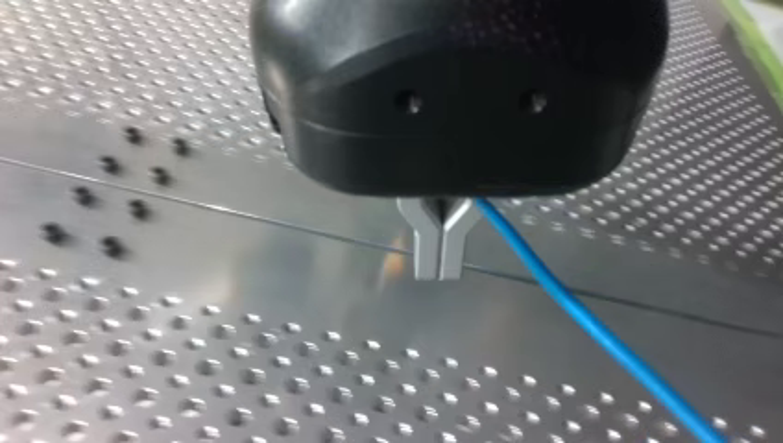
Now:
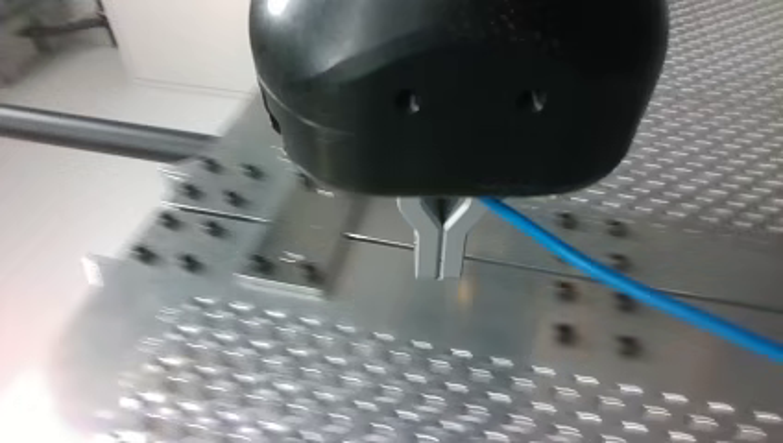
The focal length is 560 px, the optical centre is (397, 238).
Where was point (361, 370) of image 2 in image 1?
out of view
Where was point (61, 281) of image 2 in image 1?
out of view
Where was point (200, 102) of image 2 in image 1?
out of view
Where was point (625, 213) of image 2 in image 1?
[206, 136]
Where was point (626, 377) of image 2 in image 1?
[100, 275]
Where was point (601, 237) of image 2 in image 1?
[164, 154]
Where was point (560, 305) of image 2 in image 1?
[75, 210]
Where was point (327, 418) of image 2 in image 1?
out of view
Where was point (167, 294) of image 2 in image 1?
out of view
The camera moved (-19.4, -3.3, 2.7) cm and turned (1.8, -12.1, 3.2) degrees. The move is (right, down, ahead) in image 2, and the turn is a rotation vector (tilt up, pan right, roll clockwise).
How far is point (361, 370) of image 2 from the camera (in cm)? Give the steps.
Match in image 1: out of view, so can't triangulate
Depth by eye ≈ 27.6 cm
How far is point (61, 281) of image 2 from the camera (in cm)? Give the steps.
Match in image 1: out of view, so can't triangulate
Depth by eye ≈ 128.9 cm
